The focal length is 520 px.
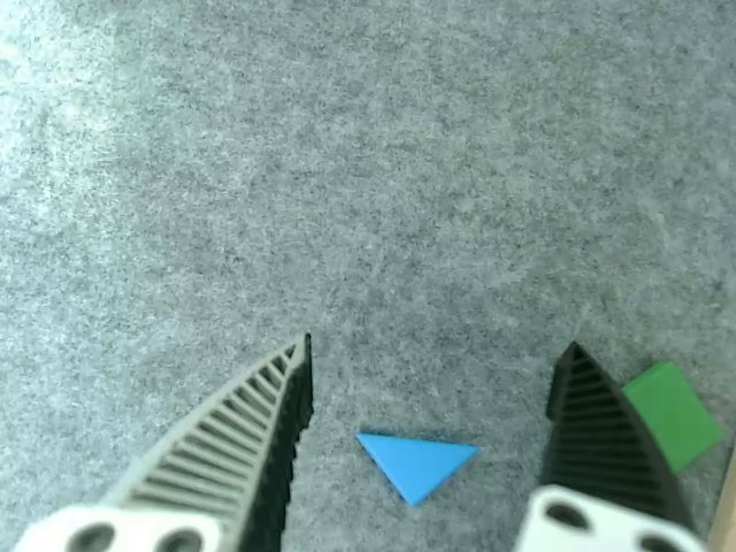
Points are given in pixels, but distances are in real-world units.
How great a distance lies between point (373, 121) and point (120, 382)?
0.129 m

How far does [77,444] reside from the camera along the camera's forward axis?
183 millimetres

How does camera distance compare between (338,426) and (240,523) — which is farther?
(338,426)

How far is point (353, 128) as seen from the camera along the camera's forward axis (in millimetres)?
191

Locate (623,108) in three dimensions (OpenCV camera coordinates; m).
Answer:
(0.098, -0.061, 0.194)

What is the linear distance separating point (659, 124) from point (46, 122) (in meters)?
0.222

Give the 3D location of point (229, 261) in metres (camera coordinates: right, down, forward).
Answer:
(-0.046, -0.004, 0.188)

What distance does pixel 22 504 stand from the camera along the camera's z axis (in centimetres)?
18.1

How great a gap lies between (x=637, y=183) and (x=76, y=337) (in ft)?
0.689

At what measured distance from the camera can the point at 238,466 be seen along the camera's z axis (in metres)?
0.086

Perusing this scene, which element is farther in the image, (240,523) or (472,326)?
(472,326)

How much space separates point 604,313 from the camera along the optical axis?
19.7 centimetres

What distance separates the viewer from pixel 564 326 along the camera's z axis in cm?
19.6

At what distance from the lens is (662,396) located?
18.7cm

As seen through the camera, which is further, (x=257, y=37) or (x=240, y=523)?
(x=257, y=37)

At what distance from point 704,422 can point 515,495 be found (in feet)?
0.234

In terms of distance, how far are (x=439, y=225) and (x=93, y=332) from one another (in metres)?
0.129

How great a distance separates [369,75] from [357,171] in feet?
0.116

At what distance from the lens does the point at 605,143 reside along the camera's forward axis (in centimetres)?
19.4

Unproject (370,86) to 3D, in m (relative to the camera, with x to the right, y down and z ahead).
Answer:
(0.005, -0.068, 0.191)

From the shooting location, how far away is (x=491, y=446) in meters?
0.192
